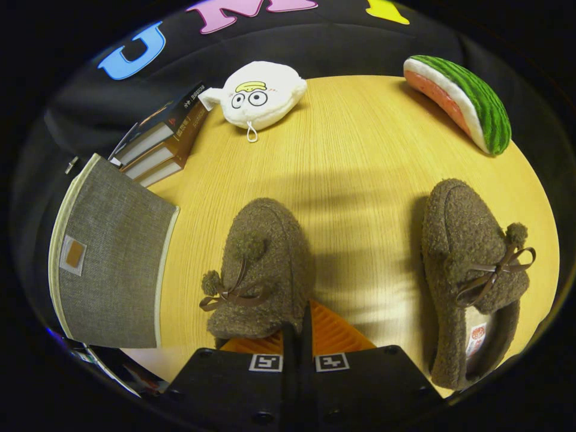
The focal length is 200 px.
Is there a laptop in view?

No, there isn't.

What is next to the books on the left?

A grey fabric storage box and a white plush pouch with a cartoon face are next to the books.

i need the depth for pixel 234,190

Around 276 mm.

Which one is closer up, the books located at 159,137 or pixel 385,315?

Pixel 385,315, by the look of it.

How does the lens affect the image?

The wide-angle lens gives the image curved distortion and dark, rounded edges.

